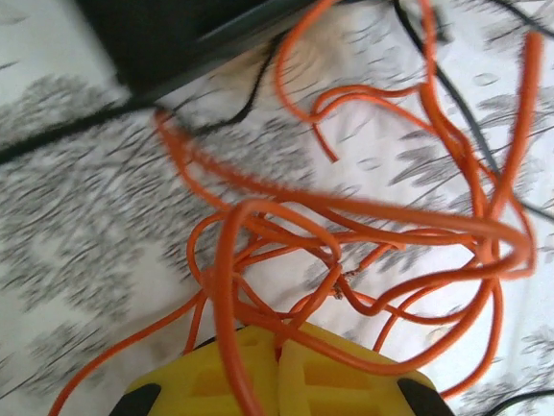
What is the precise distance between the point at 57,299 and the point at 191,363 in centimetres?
4.1

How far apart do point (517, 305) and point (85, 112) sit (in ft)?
0.455

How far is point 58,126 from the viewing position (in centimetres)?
8.8

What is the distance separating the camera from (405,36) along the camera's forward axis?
0.109 meters

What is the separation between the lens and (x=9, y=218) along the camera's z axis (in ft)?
0.282

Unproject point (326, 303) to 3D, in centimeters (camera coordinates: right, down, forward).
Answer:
(1.4, 2.7, 10.5)

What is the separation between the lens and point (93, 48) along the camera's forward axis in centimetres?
8.9

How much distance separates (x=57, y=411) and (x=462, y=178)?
0.127 m

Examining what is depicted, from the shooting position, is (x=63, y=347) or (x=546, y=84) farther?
(x=546, y=84)

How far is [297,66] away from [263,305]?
65 mm

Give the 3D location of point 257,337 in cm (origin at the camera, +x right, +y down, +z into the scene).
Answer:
(-0.4, 2.9, 8.3)

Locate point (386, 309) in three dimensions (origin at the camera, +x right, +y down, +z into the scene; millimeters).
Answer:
(31, 29, 108)

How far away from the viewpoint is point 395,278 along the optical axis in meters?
0.110

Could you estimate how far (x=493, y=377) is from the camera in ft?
0.391

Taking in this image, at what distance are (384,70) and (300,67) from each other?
2.5cm

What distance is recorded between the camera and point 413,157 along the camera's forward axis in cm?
11.0

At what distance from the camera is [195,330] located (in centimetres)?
9.7

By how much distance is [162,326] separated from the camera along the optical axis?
0.310 feet

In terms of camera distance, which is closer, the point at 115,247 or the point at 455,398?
the point at 115,247

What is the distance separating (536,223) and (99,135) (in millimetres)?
133

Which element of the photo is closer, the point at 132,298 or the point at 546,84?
the point at 132,298
